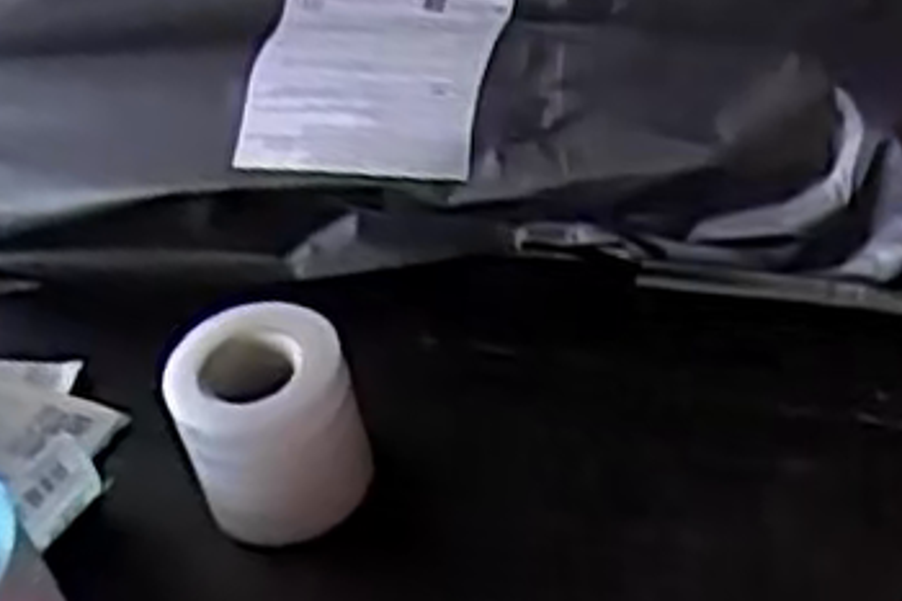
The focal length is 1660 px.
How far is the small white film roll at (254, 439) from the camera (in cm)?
59.5
